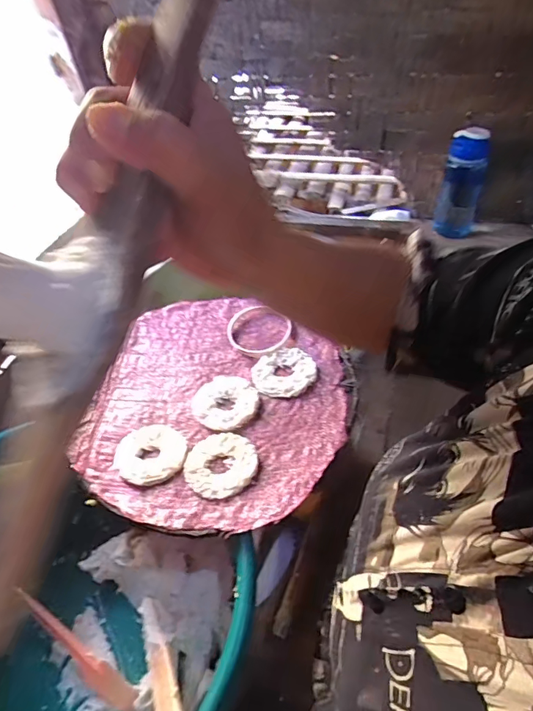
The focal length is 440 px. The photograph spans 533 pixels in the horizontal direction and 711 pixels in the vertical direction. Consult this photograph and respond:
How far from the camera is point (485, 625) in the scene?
235mm

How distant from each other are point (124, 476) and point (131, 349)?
8.00 inches

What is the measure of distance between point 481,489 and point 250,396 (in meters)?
0.34

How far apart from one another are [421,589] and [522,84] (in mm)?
792

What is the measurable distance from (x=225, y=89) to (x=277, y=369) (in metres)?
0.64

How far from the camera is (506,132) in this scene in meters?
0.73

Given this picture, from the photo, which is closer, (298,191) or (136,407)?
(136,407)

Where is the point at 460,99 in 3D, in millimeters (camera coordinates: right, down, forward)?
(331, -436, 756)

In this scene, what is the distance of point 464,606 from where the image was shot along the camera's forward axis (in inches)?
9.91

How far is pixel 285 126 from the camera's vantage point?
1163mm

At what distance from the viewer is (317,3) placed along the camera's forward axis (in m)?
0.72

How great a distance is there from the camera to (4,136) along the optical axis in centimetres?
97.3

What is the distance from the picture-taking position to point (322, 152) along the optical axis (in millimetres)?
1130

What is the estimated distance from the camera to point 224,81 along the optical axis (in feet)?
2.88

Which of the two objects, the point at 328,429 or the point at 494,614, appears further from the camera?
the point at 328,429

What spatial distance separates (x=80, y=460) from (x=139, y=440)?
6.9cm

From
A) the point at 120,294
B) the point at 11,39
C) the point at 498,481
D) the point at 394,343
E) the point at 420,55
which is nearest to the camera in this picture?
the point at 120,294

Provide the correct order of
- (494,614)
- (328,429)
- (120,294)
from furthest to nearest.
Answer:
(328,429) → (494,614) → (120,294)

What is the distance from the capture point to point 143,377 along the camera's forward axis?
61.5 cm

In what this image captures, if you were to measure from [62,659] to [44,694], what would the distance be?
3.5cm

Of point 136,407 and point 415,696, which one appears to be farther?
point 136,407

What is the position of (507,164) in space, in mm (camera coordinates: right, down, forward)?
(422, -334, 776)

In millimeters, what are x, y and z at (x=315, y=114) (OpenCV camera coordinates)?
(97, -482, 886)
